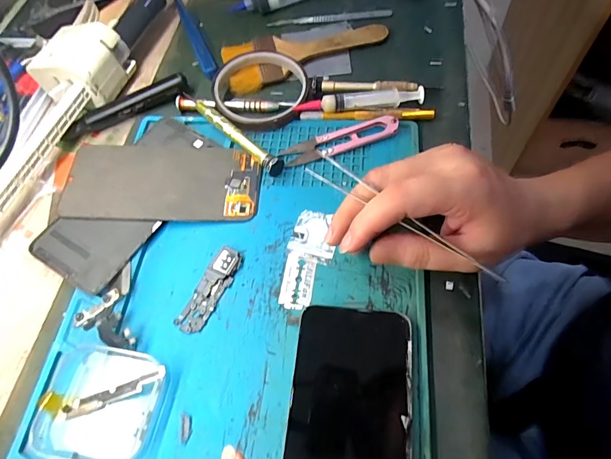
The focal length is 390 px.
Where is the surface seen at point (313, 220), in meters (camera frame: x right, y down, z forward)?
(0.006, -0.007, 0.295)

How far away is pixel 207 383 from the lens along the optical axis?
0.815 feet

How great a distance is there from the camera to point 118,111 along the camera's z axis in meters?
0.360

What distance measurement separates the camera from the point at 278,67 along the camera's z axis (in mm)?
372

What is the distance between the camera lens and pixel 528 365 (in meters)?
0.447

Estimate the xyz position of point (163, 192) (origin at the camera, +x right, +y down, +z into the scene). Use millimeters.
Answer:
(-111, -29, 312)

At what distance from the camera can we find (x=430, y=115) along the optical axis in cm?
32.5

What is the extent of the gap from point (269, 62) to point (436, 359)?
297mm

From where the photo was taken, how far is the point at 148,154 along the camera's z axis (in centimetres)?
32.7

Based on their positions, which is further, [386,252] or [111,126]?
[111,126]

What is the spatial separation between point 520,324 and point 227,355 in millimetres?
383

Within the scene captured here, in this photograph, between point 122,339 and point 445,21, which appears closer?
point 122,339

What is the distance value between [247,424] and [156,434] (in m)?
0.056

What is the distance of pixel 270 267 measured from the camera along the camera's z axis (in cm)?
28.1

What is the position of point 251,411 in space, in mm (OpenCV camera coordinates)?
(-33, 112, 239)

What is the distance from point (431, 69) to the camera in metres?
0.356

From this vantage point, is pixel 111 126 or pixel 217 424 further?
pixel 111 126

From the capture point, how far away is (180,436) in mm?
237

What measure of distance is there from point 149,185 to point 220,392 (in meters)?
0.169

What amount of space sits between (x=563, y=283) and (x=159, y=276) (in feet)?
1.538

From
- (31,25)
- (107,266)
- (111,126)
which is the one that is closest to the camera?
(107,266)

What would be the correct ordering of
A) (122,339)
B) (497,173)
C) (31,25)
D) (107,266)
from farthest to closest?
(31,25)
(107,266)
(122,339)
(497,173)

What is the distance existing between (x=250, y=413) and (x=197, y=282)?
0.319 feet
